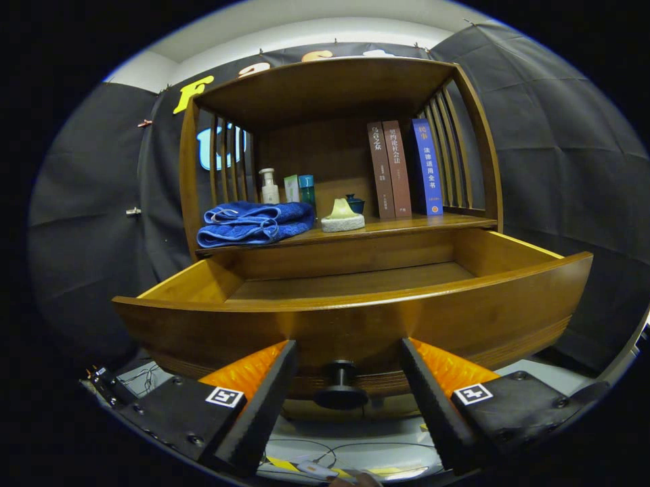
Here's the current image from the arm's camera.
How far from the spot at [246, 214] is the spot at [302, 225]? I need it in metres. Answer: Approx. 0.109m
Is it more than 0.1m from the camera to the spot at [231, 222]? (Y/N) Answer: Y
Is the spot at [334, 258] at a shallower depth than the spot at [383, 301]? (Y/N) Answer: N
